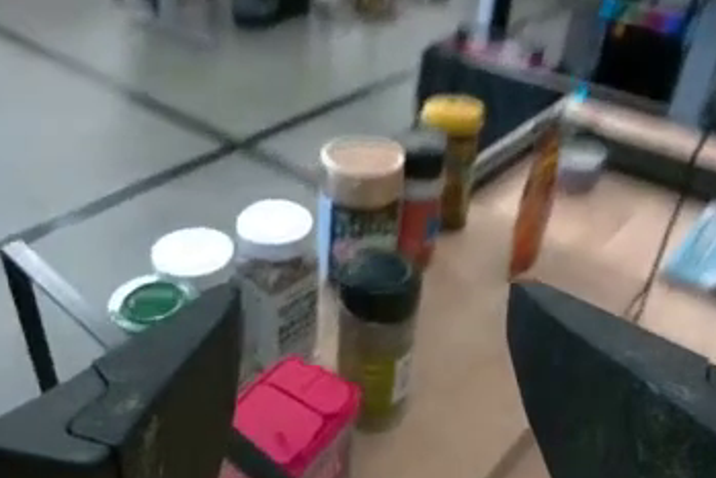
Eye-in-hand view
Is the red jar at 294,419 positioned less than 11 inches from the arm's fingertips? (yes/no)
=> yes
